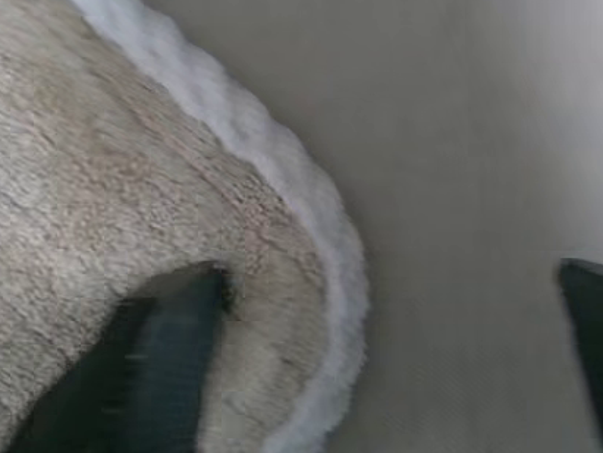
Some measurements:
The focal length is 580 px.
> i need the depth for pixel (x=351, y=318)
10.7cm.
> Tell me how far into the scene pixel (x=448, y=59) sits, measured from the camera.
12.3cm.
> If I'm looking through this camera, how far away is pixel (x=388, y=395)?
10.9cm.
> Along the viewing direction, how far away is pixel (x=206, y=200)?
10.1cm.
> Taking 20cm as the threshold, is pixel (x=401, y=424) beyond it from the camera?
No.
